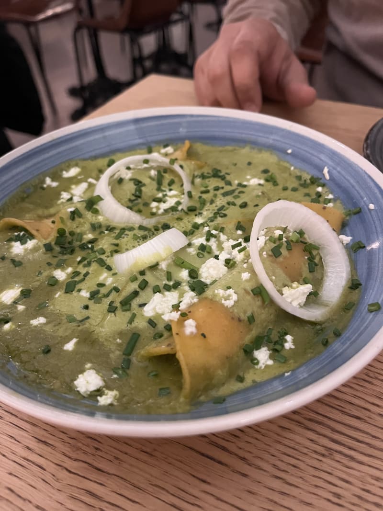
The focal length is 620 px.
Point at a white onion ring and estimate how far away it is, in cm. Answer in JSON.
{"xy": [326, 252], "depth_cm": 31.3}
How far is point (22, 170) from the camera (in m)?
0.378
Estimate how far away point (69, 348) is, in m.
0.291
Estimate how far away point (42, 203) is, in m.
0.374
